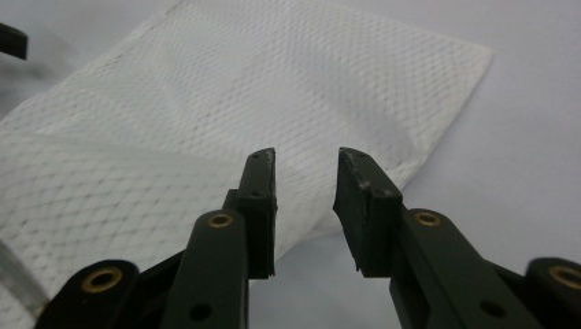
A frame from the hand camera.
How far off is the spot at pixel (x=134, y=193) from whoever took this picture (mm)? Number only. 153
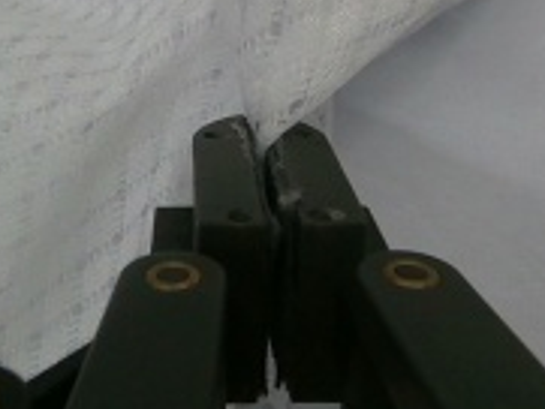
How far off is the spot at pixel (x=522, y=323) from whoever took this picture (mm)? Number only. 105
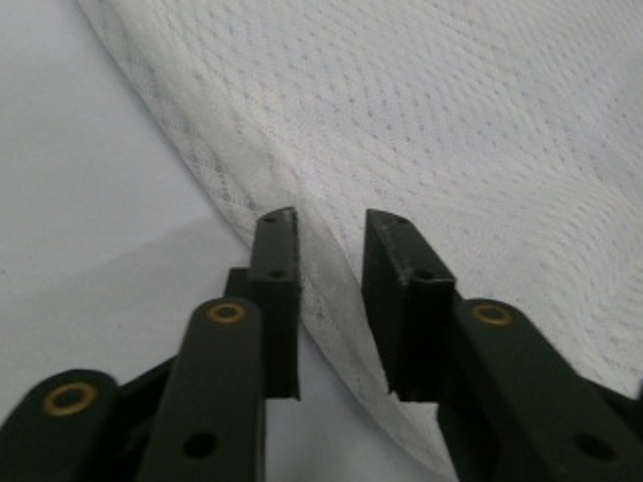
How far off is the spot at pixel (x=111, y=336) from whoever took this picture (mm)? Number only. 94
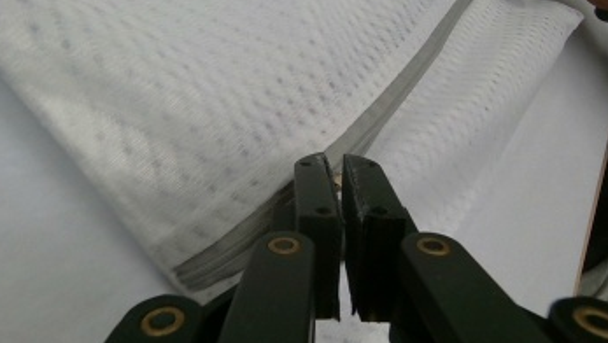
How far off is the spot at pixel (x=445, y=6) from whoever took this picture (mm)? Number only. 217
